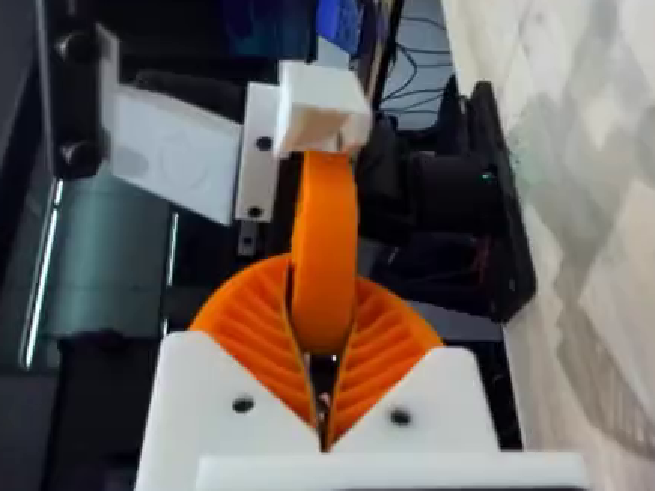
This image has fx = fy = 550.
Q1. What is the distance between the camera and point [47, 26] (mm)?
A1. ~280 millimeters

Q2. Could you figure out which of point [9, 339] and point [360, 333] is farther away?
A2. point [9, 339]

Q3. Give the depth of point [646, 151] relative to the camera. Measure in mm.
A3. ~268 millimeters

